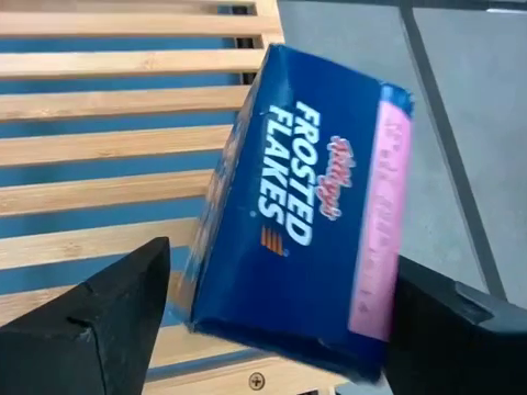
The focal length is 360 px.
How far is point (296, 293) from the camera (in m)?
0.07
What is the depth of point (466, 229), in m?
1.39
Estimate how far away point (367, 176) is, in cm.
8.3
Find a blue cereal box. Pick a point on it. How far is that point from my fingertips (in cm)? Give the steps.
Where the fingertips would meet: pixel (267, 254), depth: about 10.9 cm
Blue cereal box: pixel (284, 290), depth: about 7.3 cm
Ahead = object depth - fingertip depth = 7.3 - 10.9 = -3.6 cm
Right of the fingertips: about 0.0 cm
Down from the fingertips: about 0.1 cm
Straight-line distance = sqrt(ahead^2 + right^2 + down^2) = sqrt((-3.6)^2 + 0.0^2 + 0.1^2) = 3.6 cm
